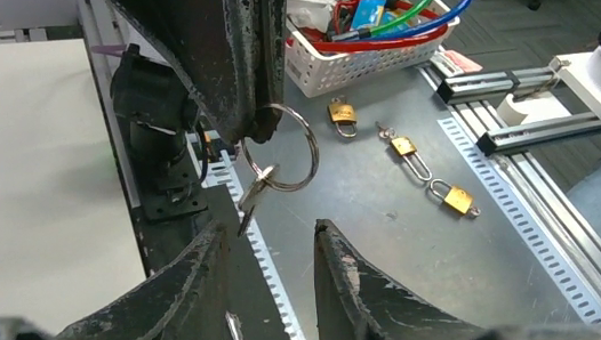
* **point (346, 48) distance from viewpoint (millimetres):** 677
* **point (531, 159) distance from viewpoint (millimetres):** 763
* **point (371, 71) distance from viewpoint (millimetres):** 757
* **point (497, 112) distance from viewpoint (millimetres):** 811
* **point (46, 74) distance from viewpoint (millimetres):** 617
